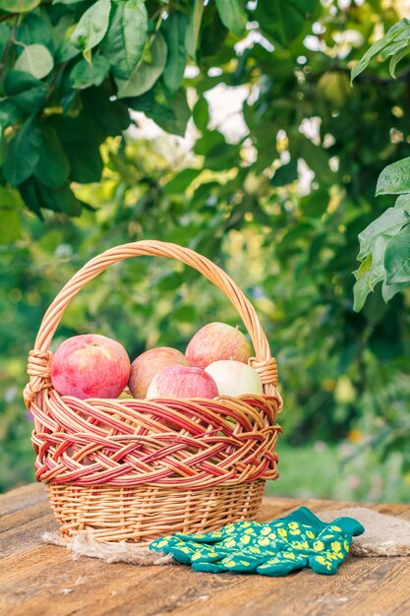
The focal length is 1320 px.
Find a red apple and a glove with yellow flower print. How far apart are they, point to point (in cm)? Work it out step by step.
Red apple: at (89, 367), depth ≈ 137.3 cm
Glove with yellow flower print: at (265, 546), depth ≈ 131.8 cm
Offset across the image ≈ 25.2 cm
Depth offset = 137.3 − 131.8 = 5.5 cm
Total distance = √(offset across the image² + depth offset²) = √(25.2² + 5.5²) = 25.8 cm
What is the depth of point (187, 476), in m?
1.334
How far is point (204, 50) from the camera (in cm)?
156.7
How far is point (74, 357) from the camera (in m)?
1.375
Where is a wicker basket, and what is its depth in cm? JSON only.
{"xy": [139, 444], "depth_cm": 132.1}
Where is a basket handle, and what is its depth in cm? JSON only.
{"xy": [148, 250], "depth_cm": 142.0}
